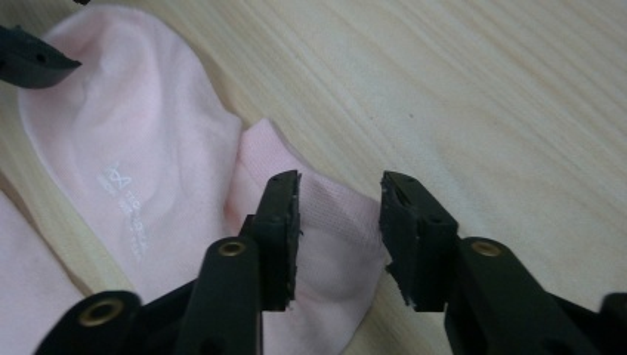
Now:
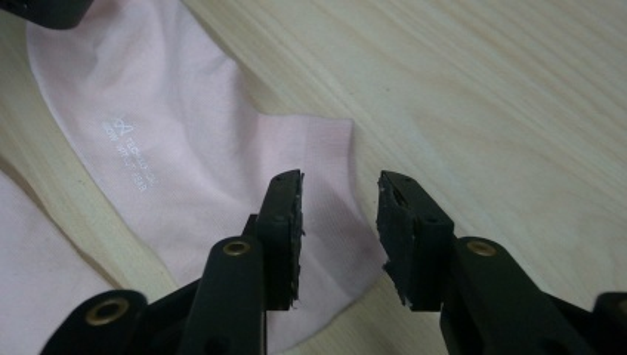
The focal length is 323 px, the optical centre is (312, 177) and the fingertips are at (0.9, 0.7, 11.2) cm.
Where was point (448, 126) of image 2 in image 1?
[475, 161]
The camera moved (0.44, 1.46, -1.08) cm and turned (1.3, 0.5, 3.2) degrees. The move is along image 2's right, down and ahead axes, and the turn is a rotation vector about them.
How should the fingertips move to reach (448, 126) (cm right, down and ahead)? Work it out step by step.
Match in image 1: (475, 161)
Lens distortion: small
Without the rotation = (475, 161) rotated by (-1.3, -0.5, -3.2) degrees = (470, 159)
Disparity in y = 159 − 126 = 33 px
Pixels from centre = 159 − 177 = -18 px
Depth = (focal length × move down − pixels from centre × move ahead) ÷ disparity = (323 × 1.46 − (-18) × (-1.08)) ÷ 33 = (471.58 − 19.44) ÷ 33 = 452.14 ÷ 33 = 13.7 cm
Right of the camera = (x − centre x) × depth ÷ focal length = (448 − 312) × 13.7 ÷ 323 = 5.8 cm
Down from the camera = (y − centre y) × depth ÷ focal length = (126 − 177) × 13.7 ÷ 323 = -2.2 cm
Offset = (right, down, depth) − fingertips = (5.8, -2.2, 13.7) − (0.9, 0.7, 11.2) = (4.9, -2.9, 2.5) cm
Between the fingers? no
